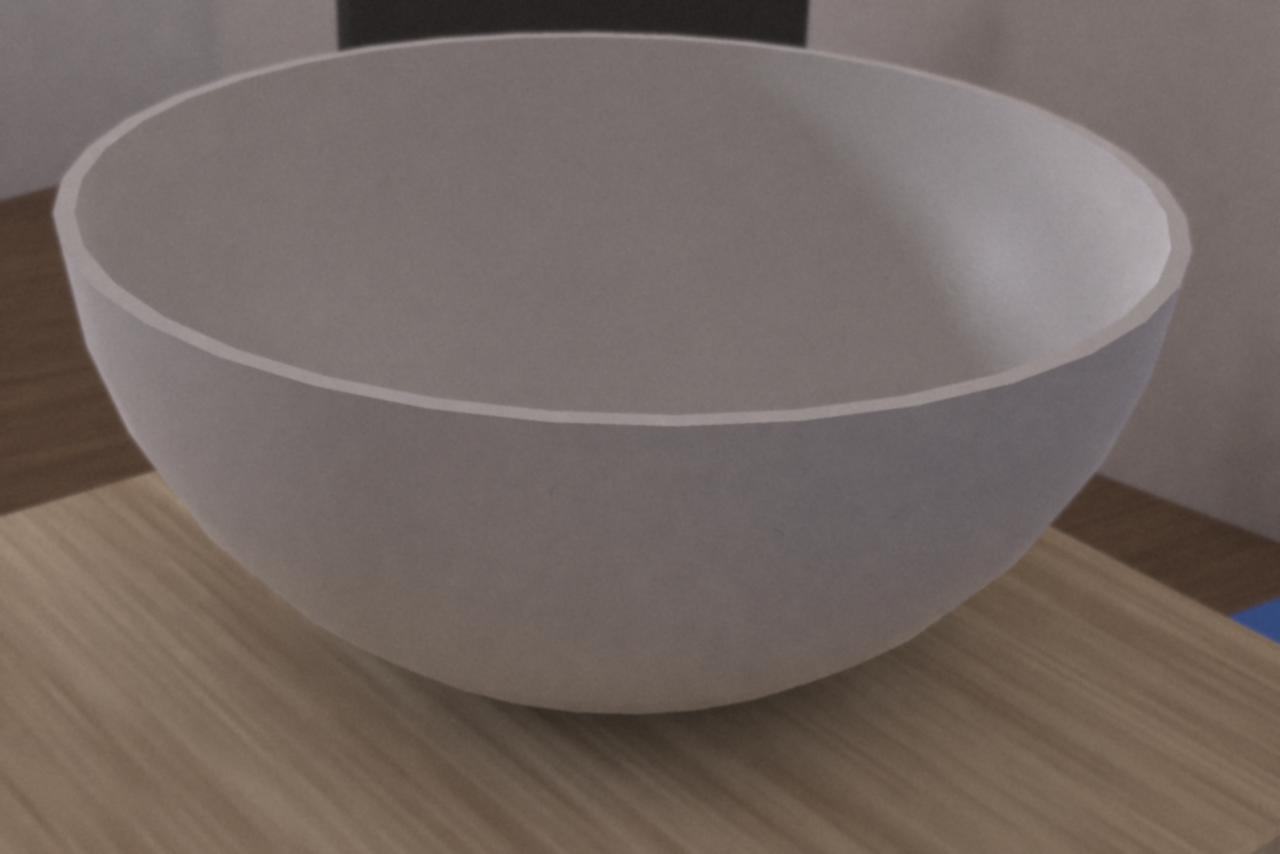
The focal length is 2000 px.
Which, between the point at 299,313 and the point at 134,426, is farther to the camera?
the point at 299,313

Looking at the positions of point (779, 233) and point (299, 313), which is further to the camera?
point (779, 233)

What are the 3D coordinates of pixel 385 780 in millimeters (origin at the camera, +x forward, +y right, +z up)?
(293, -37, -52)

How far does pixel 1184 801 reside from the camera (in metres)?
0.294

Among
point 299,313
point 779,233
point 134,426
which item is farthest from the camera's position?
point 779,233

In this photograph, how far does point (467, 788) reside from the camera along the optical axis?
29.2 centimetres

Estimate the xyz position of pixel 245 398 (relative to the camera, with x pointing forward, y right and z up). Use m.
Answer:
(0.250, -0.049, 0.004)

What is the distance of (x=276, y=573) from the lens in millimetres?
277

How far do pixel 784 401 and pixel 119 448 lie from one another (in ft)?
8.204

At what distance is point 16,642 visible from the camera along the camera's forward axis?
32.2cm

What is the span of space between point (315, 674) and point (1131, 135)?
2413 millimetres

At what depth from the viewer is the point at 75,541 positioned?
35.2 cm

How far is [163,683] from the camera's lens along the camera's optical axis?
12.33 inches

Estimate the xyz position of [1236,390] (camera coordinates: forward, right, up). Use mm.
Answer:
(2605, 775, 47)

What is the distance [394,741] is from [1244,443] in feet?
8.083

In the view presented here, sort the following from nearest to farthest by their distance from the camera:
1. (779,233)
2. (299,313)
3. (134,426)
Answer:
1. (134,426)
2. (299,313)
3. (779,233)

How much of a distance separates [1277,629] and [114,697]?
0.710 meters

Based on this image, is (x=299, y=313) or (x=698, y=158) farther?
(x=698, y=158)

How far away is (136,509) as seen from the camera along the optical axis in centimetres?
36.3

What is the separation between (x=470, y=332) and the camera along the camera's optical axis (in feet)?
1.261

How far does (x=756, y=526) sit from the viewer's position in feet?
0.807

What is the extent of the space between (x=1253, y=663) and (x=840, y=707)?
0.233 ft

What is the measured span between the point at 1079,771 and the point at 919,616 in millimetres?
43
